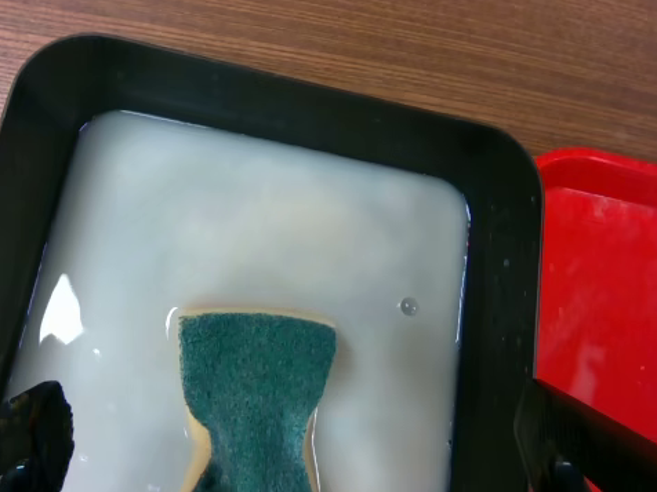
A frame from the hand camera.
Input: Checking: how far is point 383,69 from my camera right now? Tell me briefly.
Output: Measured from the camera, point 383,69 is 8.5 inches away.
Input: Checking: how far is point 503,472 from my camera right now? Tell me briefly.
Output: Measured from the camera, point 503,472 is 6.2 inches away.
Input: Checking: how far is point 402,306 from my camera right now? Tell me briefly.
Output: Measured from the camera, point 402,306 is 7.5 inches away.
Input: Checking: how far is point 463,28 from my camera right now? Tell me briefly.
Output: Measured from the camera, point 463,28 is 9.1 inches away.
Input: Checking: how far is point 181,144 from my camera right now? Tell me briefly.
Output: Measured from the camera, point 181,144 is 7.3 inches away.
